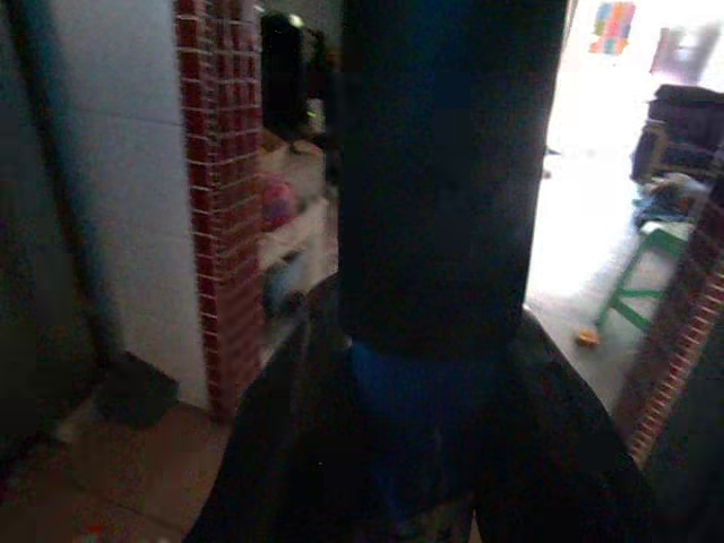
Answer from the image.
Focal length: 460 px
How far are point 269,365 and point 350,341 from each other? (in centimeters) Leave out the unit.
1.2
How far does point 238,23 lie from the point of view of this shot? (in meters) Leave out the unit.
0.808
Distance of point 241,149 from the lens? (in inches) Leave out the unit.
35.6
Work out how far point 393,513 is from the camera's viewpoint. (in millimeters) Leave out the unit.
69
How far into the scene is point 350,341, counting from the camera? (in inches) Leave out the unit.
2.6
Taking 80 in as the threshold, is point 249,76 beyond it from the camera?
Nope
